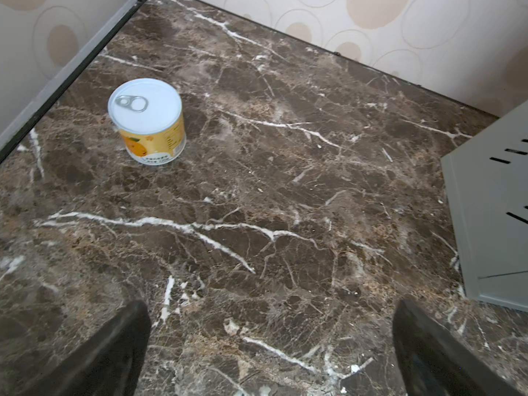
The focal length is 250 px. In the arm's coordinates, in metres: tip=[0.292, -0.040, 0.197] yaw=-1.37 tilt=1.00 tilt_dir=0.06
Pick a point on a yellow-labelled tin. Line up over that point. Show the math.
Yellow-labelled tin: at (144, 102)
Where the gripper would land: (226, 323)
Offset right in the image ≈ -0.113 m
Offset up in the image ≈ 0.205 m
Image right, in the arm's axes = (cos(yaw), sin(yaw)) = (cos(-1.37), sin(-1.37)) = (0.199, -0.980)
Image up, in the arm's axes = (-sin(yaw), cos(yaw)) = (0.980, 0.199)
Move = offset right * image right + offset up * image up = -0.113 * (0.199, -0.980) + 0.205 * (0.980, 0.199) = (0.178, 0.152) m
Goal = tip + move = (0.292, -0.040) + (0.178, 0.152) = (0.470, 0.112) m
Distance to move = sqrt(0.178^2 + 0.152^2) = 0.234 m
Lined up to begin with (within 0.02 m)? 0.234 >= 0.02, so no
